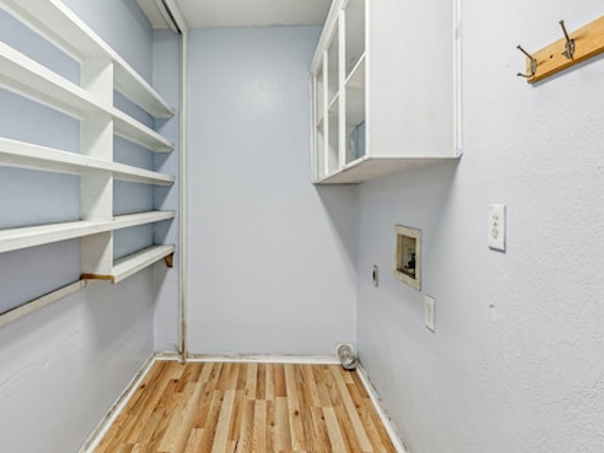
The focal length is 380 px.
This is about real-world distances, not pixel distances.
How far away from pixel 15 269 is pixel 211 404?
1.45 meters

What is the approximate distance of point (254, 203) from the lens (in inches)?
111

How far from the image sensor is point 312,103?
275cm

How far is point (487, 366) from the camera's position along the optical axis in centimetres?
121

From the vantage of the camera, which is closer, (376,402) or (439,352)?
(439,352)

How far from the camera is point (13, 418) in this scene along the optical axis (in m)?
1.20

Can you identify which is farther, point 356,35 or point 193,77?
point 193,77

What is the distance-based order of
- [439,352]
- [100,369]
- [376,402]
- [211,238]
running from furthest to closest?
[211,238] → [376,402] → [100,369] → [439,352]

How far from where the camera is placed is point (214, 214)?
110 inches

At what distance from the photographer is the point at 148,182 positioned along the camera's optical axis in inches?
91.2

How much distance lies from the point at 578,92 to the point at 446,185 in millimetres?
616

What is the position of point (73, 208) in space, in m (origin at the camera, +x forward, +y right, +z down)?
(1.50, -0.96, -0.08)

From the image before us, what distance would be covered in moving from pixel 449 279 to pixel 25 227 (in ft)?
4.85

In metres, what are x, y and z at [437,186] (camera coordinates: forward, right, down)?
(1.52, 0.50, -0.16)

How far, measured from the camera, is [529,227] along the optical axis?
40.0 inches

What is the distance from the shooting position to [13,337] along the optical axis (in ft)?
3.90

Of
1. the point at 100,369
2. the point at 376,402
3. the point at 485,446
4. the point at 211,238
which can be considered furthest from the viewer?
the point at 211,238

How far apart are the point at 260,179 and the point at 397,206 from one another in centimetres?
116

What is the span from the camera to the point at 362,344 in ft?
9.04

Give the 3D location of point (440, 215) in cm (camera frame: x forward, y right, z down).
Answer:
(151, 50, -5)

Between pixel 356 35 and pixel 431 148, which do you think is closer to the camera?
pixel 431 148

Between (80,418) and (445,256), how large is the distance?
5.60 ft

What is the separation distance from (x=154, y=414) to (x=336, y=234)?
1.64m
